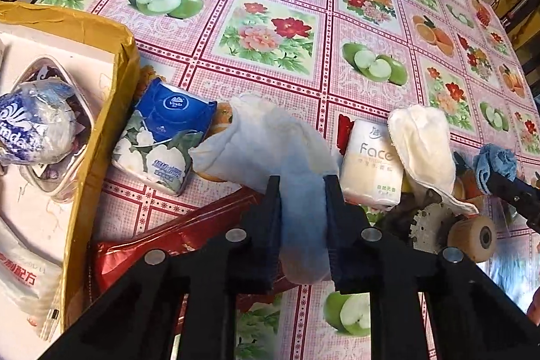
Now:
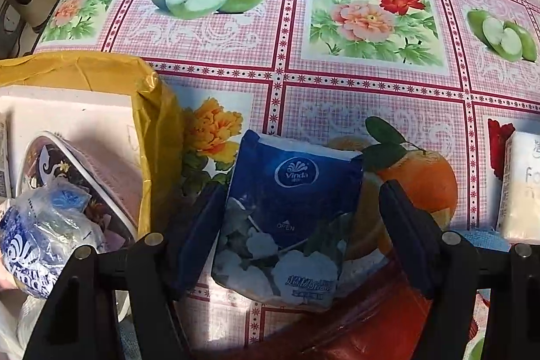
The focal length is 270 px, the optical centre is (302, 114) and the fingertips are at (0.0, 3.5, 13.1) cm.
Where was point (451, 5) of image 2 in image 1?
[332, 37]
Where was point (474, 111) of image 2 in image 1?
[328, 106]
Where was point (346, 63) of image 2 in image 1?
[239, 61]
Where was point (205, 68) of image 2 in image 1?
[150, 47]
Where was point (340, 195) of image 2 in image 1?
[197, 121]
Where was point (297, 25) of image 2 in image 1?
[214, 33]
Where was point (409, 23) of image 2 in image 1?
[291, 44]
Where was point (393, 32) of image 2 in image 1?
[277, 48]
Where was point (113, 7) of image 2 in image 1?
out of view
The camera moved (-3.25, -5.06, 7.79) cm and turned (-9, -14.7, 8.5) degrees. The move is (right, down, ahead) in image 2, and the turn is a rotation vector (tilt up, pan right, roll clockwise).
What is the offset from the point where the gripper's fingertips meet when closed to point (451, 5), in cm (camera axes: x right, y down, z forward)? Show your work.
Match in image 1: (332, 37)
Lens distortion: too large to triangulate
Depth by eye ≈ 18.1 cm
Right of the camera ≈ 12.1 cm
Down from the camera ≈ -8.8 cm
From the fingertips = (right, down, depth) - fingertips = (12.1, -8.8, 18.1) - (0.0, 3.5, 13.1) = (12.1, -12.3, 5.0) cm
Between the fingers? no
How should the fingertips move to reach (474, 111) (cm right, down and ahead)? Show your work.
Match in image 1: (328, 106)
Lens distortion: too large to triangulate
Depth by eye ≈ 15.1 cm
Right of the camera ≈ 11.4 cm
Down from the camera ≈ -0.2 cm
From the fingertips = (right, down, depth) - fingertips = (11.4, -0.2, 15.1) - (0.0, 3.5, 13.1) = (11.4, -3.7, 2.0) cm
Between the fingers? no
